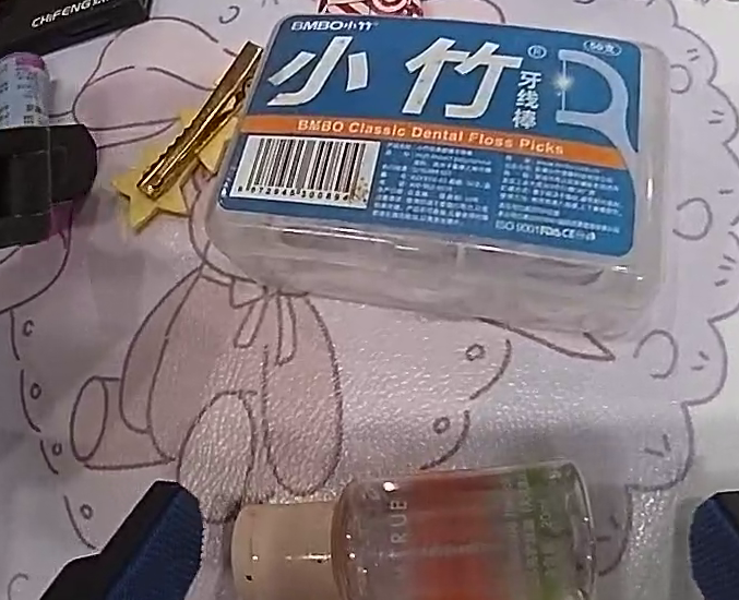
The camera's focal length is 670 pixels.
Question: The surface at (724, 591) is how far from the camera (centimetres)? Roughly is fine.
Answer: 9 centimetres

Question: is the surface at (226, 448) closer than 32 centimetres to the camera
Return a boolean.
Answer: true

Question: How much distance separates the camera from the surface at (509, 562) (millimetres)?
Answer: 105 millimetres

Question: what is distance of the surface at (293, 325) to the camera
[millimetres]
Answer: 145 millimetres

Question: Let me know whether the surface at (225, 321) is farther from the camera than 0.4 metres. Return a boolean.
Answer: false

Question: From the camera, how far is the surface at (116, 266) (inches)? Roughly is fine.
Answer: 6 inches

